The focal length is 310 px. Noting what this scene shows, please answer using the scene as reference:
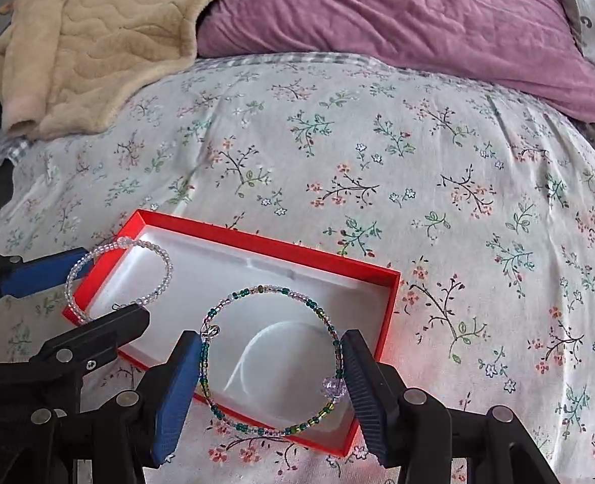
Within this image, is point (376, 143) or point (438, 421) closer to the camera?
point (438, 421)

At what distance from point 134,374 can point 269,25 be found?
552 millimetres

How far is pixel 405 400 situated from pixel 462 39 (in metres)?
0.538

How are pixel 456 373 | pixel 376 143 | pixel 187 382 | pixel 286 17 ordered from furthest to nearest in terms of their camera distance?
pixel 286 17 → pixel 376 143 → pixel 456 373 → pixel 187 382

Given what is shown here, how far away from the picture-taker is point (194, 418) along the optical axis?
15.9 centimetres

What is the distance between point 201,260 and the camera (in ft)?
0.629

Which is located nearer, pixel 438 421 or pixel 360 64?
pixel 438 421

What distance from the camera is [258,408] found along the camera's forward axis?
134mm

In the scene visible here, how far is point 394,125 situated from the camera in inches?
11.23

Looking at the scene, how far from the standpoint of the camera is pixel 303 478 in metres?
0.135

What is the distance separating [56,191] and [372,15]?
58.1 centimetres

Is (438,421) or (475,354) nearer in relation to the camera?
(438,421)

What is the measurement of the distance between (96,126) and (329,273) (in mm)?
421

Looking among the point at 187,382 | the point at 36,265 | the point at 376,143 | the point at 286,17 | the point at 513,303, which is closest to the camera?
the point at 187,382

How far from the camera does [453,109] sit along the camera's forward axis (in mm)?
291

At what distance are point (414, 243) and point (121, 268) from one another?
212mm

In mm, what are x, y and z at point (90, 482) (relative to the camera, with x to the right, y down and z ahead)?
(-134, 157, 123)

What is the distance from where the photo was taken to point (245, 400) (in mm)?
137

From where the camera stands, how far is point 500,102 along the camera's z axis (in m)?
0.307

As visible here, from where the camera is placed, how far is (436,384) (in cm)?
16.1

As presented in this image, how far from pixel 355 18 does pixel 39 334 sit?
0.601 meters

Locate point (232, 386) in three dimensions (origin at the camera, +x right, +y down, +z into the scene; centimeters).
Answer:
(-3.2, 7.3, 14.2)

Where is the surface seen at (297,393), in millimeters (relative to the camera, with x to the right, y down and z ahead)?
(1, 73, 139)
